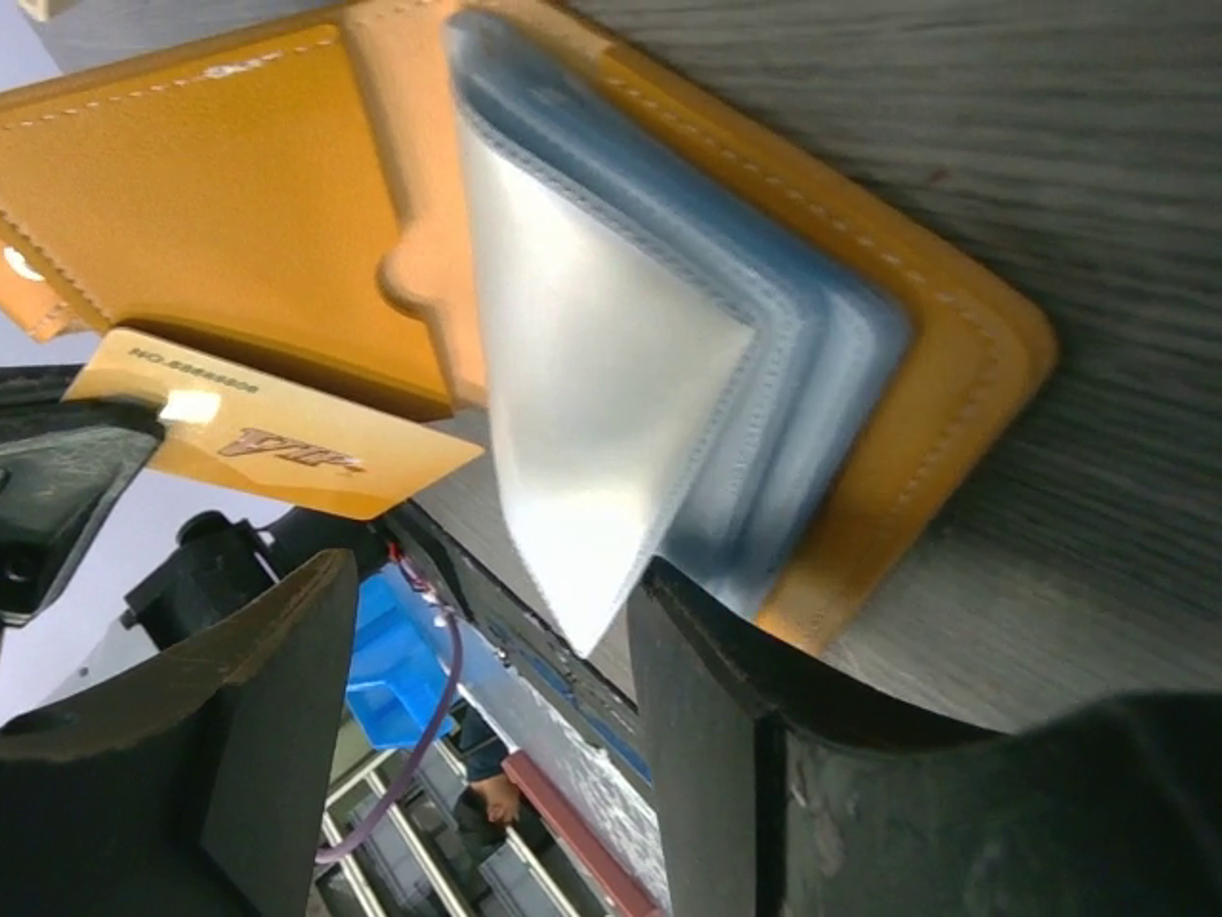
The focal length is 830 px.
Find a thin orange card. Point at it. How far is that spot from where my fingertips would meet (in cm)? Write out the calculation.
Where the fingertips would meet: pixel (486, 569), depth ≈ 14.9 cm
Thin orange card: pixel (268, 438), depth ≈ 17.8 cm
Ahead = object depth - fingertip depth = 17.8 - 14.9 = 2.9 cm
Right of the fingertips ≈ -4.8 cm
Down from the fingertips ≈ -2.5 cm
Straight-line distance = √(ahead² + right² + down²) = √(2.9² + (-4.8)² + (-2.5)²) = 6.1 cm
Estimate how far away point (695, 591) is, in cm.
11.8
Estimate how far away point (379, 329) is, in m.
0.156
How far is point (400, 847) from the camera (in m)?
4.050
